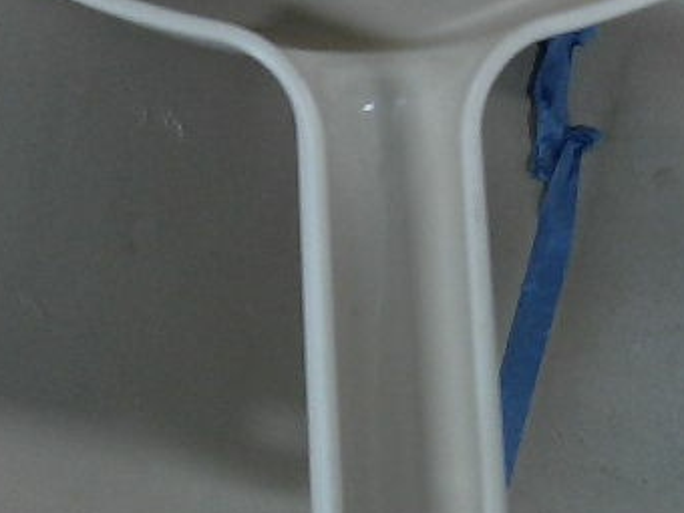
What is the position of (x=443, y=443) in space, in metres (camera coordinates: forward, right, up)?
(0.151, 0.016, -0.030)

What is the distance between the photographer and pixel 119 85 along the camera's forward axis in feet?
0.748

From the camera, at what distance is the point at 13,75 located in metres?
0.226

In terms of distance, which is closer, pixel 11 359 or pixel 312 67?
pixel 312 67

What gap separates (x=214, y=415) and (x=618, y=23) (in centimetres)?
14.1

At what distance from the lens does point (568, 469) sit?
0.805ft

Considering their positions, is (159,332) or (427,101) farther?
(159,332)

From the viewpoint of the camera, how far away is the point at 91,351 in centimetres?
23.5

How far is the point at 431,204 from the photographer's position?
159 mm

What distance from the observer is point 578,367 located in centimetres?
24.2

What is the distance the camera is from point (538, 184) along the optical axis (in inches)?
9.32

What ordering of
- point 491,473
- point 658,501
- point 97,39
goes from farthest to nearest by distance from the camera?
point 658,501 → point 97,39 → point 491,473

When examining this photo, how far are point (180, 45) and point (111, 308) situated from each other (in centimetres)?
6.7

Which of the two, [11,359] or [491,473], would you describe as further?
[11,359]

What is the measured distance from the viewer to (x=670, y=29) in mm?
234

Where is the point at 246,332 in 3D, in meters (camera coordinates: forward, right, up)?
(0.236, -0.024, -0.019)

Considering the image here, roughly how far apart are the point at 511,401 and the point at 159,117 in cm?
11.5

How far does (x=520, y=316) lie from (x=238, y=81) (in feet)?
0.304

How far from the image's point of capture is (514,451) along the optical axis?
0.244m

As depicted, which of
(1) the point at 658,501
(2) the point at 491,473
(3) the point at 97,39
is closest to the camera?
(2) the point at 491,473

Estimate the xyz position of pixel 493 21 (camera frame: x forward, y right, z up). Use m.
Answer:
(0.210, 0.034, 0.053)

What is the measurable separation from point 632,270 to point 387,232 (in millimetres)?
104

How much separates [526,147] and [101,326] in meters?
0.116
